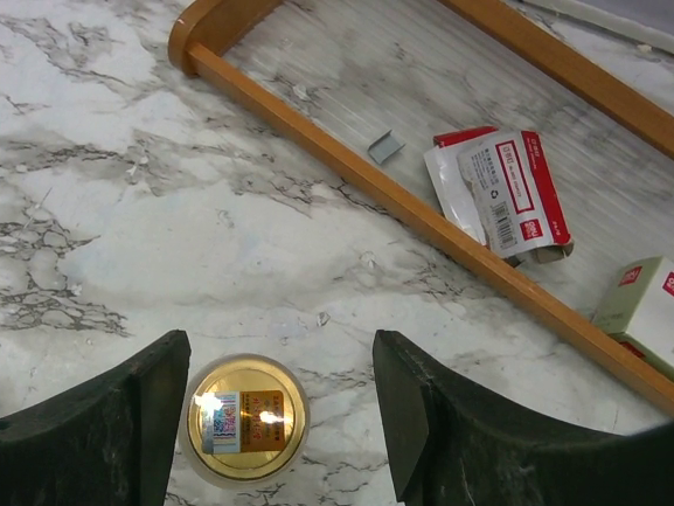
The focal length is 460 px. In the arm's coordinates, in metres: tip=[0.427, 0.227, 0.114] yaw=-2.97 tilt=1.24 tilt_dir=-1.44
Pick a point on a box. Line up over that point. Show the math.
Box: at (636, 310)
Spot straight below the gripper: (265, 382)
Offset right in the picture ≈ 0.192 m
Offset up in the picture ≈ 0.033 m
Picture right, in the arm's axes = (cos(yaw), sin(yaw)) = (cos(-2.97), sin(-2.97)) = (-0.985, -0.171)
Picture up, in the arm's axes = (-sin(yaw), cos(yaw)) = (0.171, -0.985)
Move = offset right · picture right + offset up · picture up = 0.192 · (-0.985, -0.171) + 0.033 · (0.171, -0.985) = (-0.183, -0.065) m
Target = tip + move = (0.427, 0.227) + (-0.183, -0.065) = (0.244, 0.162) m
Length of the move = √((-0.183)² + (-0.065)²) = 0.194 m
Already lined up (within 0.02 m)? 0.194 ≥ 0.02, so no
